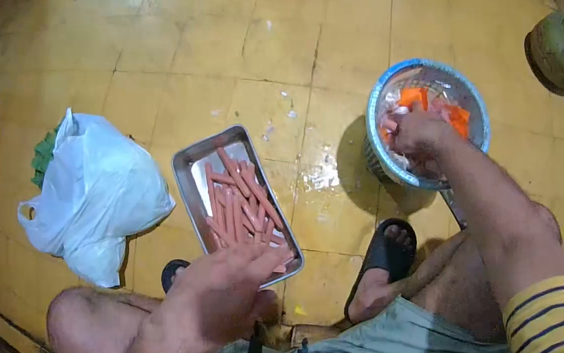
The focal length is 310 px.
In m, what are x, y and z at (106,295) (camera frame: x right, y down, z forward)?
(-0.257, 0.170, 0.371)

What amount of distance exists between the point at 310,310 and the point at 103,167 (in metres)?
0.57

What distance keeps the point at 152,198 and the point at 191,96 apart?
0.29 meters

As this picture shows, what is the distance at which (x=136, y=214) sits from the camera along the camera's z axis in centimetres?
63.9

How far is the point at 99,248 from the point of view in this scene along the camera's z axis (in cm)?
60.6

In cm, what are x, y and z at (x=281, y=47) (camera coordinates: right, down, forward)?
(-0.9, -33.9, 77.1)

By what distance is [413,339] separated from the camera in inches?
14.16

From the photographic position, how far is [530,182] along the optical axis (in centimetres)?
66.8

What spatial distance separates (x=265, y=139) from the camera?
75.4 cm

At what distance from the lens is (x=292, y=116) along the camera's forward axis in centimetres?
75.4

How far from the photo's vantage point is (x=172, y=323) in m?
0.25

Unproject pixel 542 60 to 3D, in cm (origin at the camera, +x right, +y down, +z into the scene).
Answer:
(80.7, -36.2, 66.6)

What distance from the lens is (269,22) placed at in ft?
2.58

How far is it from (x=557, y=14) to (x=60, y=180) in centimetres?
143.0

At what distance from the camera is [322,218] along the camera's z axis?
722 mm

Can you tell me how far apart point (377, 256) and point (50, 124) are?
3.423 ft
